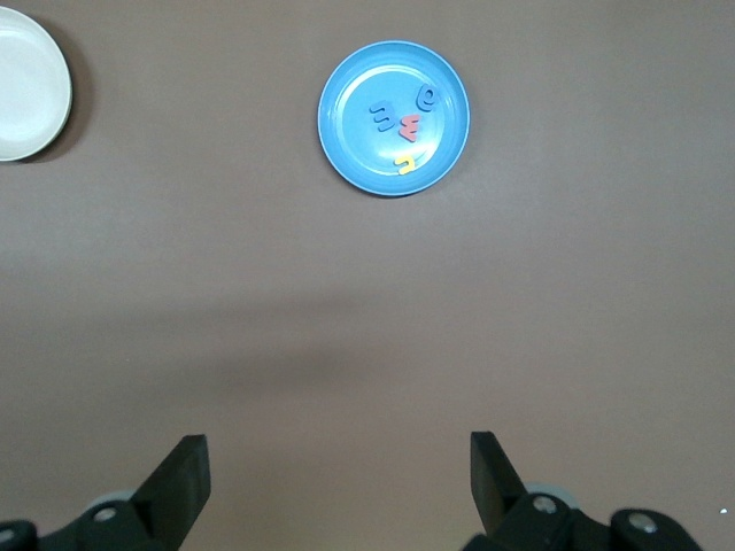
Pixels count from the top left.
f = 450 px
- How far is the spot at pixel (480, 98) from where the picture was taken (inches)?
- About 23.3 in
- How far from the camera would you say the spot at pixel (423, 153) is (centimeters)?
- About 59.8 cm
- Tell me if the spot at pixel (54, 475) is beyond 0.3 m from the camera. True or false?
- True
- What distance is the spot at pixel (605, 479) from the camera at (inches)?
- About 25.2 in
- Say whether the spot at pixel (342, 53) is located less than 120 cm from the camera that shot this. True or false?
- True
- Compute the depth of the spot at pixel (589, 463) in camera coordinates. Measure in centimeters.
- About 63.8 cm
